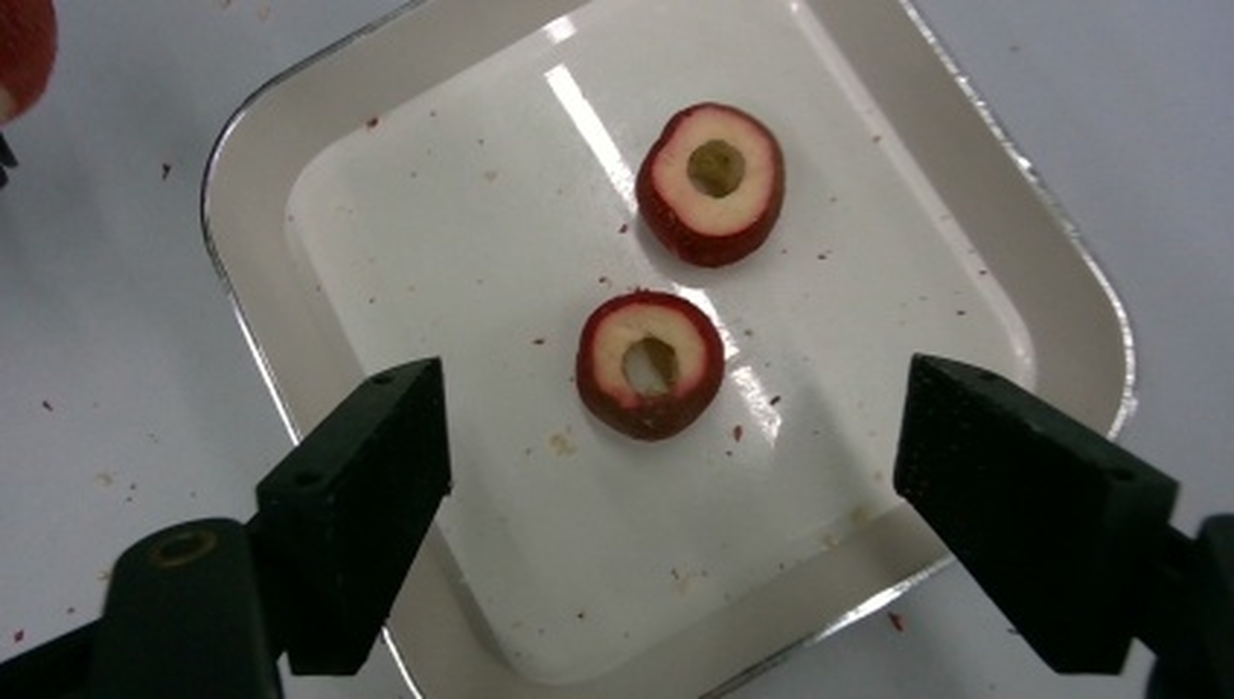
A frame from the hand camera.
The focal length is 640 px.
The width across the red cored fruit at pixel [708, 187] works out to 1.1 in.
The distance from the camera to the tray at pixel [426, 228] is 5.7 in.
